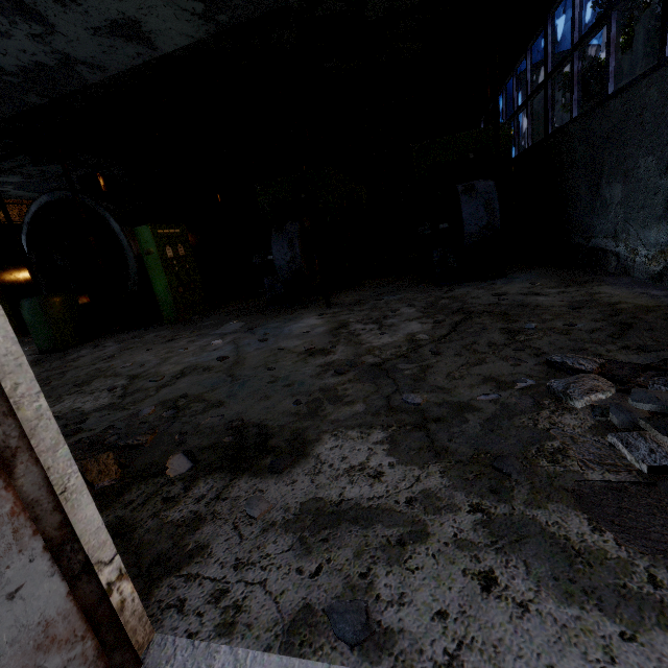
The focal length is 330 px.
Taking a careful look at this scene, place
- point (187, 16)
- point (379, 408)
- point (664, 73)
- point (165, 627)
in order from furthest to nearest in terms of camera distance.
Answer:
point (187, 16) > point (664, 73) > point (379, 408) > point (165, 627)

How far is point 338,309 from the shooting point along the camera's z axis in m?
6.66

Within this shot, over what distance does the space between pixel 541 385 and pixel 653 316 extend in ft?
6.64

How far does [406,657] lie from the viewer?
114 cm

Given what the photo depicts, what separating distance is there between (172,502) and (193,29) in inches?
433

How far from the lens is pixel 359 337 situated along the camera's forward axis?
466 cm

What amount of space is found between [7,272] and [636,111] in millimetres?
17800

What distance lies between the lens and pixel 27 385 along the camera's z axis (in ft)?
3.37

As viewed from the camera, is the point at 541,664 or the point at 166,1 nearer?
the point at 541,664

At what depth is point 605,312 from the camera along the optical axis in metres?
3.87

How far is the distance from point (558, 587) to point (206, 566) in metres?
1.53

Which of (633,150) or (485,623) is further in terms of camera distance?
(633,150)

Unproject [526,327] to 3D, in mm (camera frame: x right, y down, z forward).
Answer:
(2205, -78, 3824)

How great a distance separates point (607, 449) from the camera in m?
1.86

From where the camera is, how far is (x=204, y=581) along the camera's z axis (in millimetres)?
1549

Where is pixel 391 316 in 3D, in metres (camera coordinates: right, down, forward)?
(0.94, -0.28, 5.40)

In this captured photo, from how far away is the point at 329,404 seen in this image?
117 inches

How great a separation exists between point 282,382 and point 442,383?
1665 millimetres

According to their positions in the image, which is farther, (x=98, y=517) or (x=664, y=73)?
(x=664, y=73)

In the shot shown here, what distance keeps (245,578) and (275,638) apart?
12.3 inches

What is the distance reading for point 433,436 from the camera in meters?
2.26

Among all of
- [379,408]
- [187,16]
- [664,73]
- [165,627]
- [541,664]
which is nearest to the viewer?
[541,664]

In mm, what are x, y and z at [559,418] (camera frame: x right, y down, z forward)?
(1495, 556, 2209)
